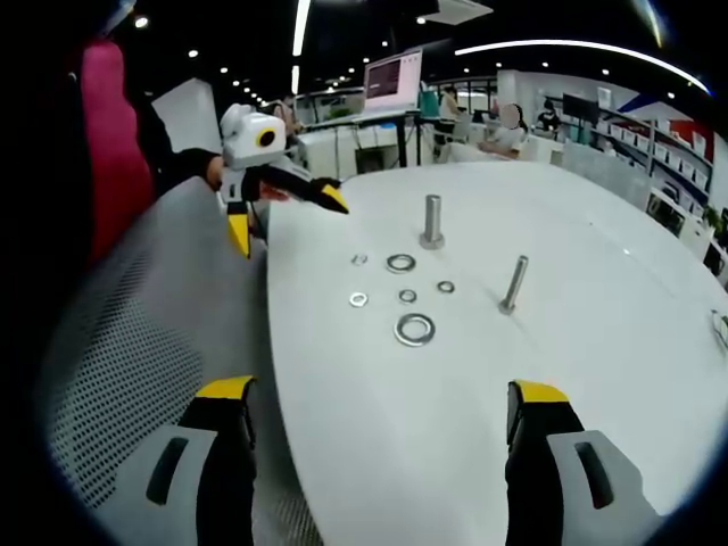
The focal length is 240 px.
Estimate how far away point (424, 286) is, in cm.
25.1
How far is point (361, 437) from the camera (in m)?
0.139
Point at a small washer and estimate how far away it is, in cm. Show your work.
Pixel: (400, 262)
Edges: (387, 263), (415, 263)
Apparent size = 415 - 387 = 28 px
Actual size ≈ 3.4 cm
Depth = focal length · actual size / apparent size = 240 · 3.4 / 28 = 29.1 cm
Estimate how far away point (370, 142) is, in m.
1.873
